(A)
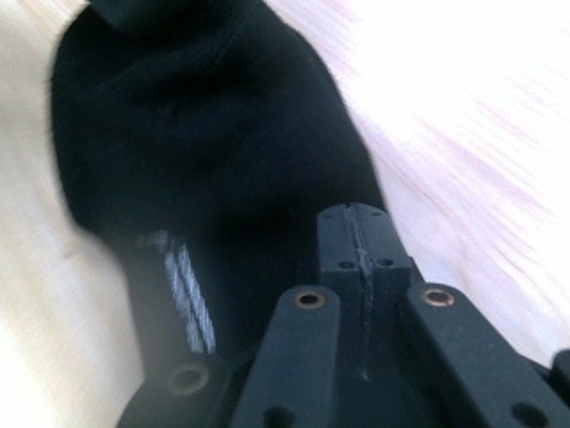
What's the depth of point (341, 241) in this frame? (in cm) 8.1 cm
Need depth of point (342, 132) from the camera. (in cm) 13.7 cm
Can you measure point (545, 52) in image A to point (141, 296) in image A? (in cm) 21.7 cm
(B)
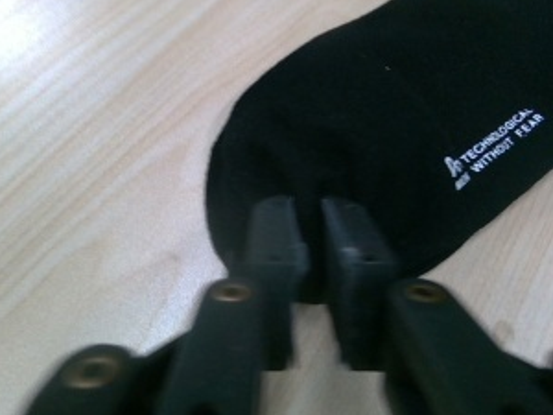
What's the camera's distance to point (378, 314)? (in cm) 7.6 cm
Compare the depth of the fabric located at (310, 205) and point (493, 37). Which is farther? Point (493, 37)
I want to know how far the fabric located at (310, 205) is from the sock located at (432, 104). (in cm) 5.4 cm
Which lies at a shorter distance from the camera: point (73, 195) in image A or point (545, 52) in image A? Point (73, 195) in image A
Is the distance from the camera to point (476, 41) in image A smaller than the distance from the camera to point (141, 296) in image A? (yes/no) No
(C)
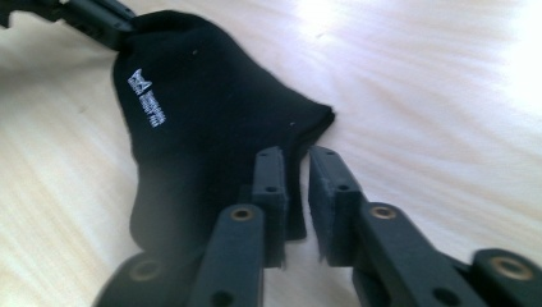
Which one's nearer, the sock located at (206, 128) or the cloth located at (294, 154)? The cloth
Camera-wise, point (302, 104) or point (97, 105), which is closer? Point (302, 104)
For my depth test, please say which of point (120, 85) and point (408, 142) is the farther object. Point (120, 85)
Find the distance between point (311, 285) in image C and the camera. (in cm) 10.5 cm
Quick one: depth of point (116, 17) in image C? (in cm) 18.5 cm
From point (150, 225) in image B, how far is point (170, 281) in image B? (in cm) 1.8 cm
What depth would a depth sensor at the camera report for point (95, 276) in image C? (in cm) 12.2 cm
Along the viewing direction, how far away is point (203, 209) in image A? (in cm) 12.0 cm
